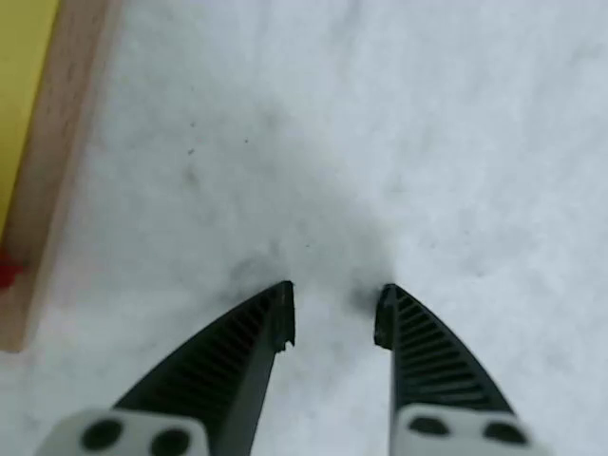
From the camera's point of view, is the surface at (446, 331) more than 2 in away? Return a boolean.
True

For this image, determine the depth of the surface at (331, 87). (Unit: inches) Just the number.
4.4

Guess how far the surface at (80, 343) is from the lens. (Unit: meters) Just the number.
0.134

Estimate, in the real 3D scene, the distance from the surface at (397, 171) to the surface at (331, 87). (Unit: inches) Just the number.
1.2

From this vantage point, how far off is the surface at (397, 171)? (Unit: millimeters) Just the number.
120

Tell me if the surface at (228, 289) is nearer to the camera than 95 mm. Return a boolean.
False

